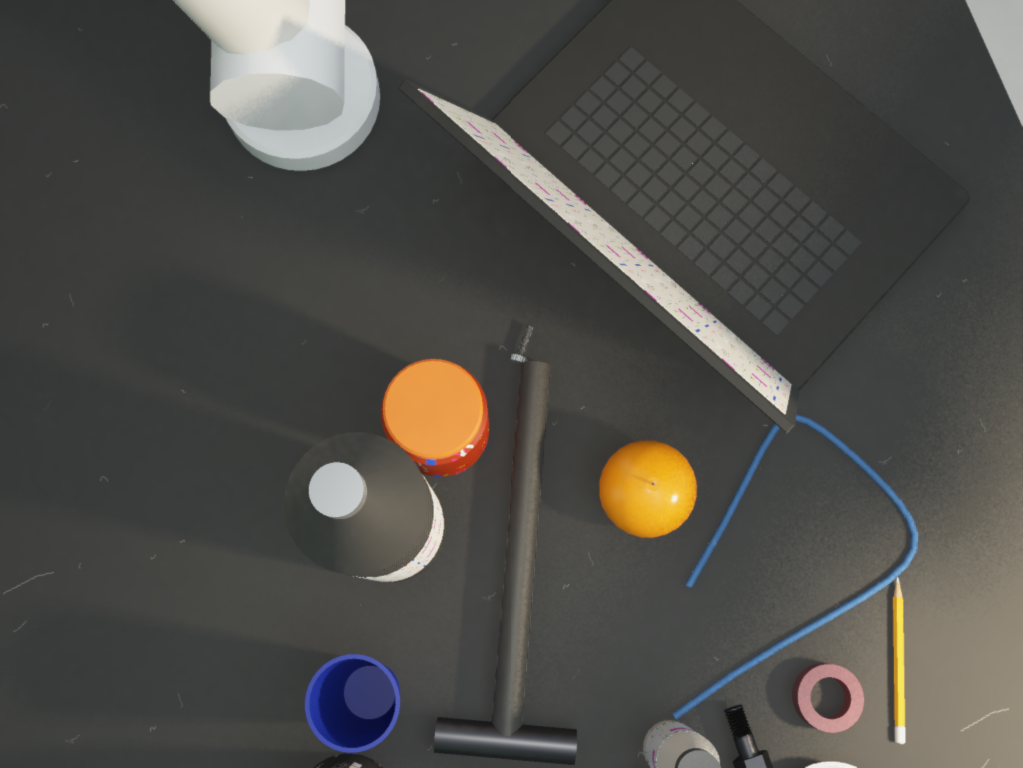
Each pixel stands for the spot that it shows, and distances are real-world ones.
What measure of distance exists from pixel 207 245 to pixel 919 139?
2.059 ft

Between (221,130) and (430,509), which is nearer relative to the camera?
(430,509)

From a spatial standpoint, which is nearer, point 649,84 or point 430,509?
point 430,509

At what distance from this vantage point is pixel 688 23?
1004 millimetres

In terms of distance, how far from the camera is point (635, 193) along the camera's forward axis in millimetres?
974

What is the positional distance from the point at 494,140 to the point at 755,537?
383 mm

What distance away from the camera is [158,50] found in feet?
3.31

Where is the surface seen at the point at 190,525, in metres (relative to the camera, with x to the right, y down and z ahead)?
(-0.263, 0.116, 0.930)

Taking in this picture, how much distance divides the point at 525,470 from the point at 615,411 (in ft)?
0.31

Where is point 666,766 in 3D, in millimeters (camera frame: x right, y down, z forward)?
(108, 267, 792)

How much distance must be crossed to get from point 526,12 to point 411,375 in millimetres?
380

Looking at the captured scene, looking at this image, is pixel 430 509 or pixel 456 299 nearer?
pixel 430 509

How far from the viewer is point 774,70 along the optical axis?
39.22 inches

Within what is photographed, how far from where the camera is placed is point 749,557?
3.039 ft

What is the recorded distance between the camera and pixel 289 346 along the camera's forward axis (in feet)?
3.15

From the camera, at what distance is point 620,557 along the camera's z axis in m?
0.93

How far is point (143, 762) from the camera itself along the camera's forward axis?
2.933 feet
